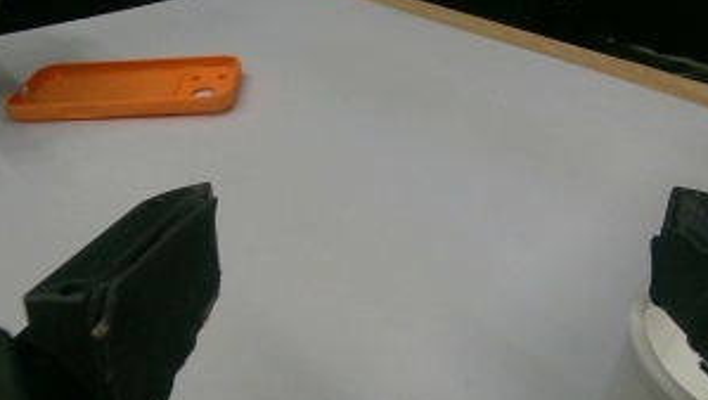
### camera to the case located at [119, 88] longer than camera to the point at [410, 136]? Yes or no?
yes

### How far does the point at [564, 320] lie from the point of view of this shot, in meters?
~0.217 m

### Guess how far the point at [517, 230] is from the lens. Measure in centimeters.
~26.2 cm

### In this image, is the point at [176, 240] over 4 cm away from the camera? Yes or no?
yes

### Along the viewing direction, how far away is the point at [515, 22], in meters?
~1.560 m

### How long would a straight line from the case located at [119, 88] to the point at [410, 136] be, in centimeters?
~22.4 cm

